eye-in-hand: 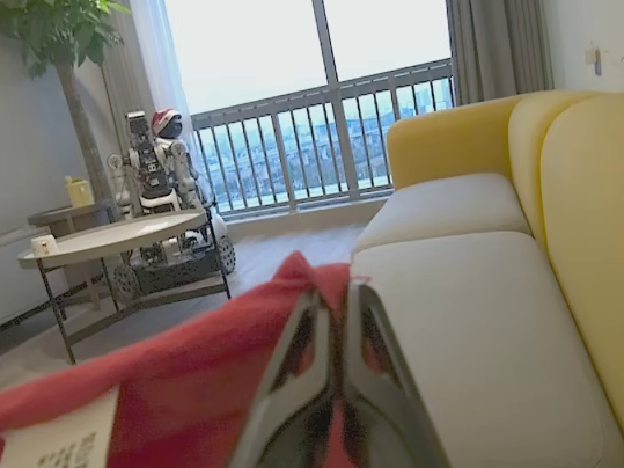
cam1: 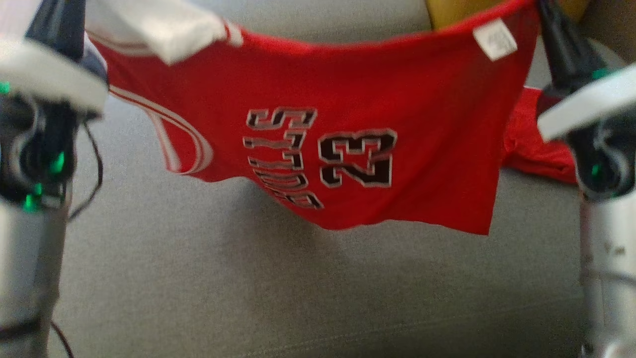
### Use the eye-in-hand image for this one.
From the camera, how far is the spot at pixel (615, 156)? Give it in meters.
0.745

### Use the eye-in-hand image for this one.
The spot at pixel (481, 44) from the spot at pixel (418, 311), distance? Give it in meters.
2.936

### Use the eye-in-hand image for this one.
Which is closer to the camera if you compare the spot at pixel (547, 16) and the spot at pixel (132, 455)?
spot at pixel (132, 455)

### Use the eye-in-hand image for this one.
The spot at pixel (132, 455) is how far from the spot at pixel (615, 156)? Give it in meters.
0.772

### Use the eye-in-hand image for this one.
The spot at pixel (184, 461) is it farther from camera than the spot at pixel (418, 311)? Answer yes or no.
no

